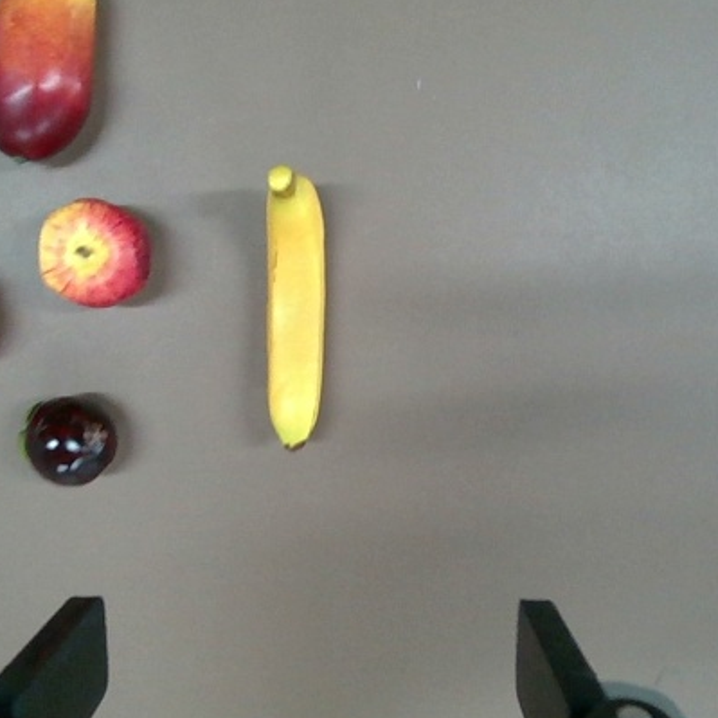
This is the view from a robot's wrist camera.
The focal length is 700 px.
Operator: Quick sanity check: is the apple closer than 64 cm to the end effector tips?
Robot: Yes
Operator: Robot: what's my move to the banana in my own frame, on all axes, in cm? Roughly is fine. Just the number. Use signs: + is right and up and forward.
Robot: (-3, 8, 31)
